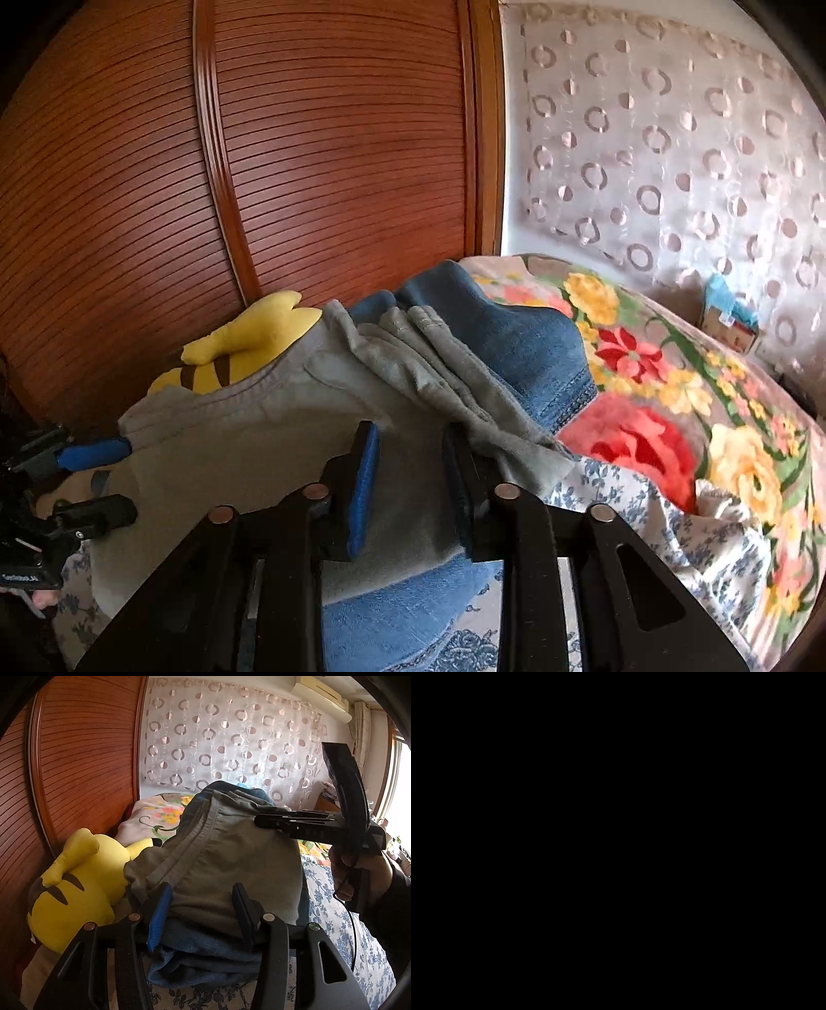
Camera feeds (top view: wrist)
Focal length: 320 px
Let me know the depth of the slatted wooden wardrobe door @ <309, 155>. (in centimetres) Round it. Approximately 61 cm.
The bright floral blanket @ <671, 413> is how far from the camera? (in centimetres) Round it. Approximately 57 cm.
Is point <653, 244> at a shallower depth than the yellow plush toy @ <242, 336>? Nope.
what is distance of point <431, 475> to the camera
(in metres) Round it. Approximately 0.12 m.
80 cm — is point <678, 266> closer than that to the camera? Nope.
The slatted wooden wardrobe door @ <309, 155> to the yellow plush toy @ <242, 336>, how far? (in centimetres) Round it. Approximately 42 cm.
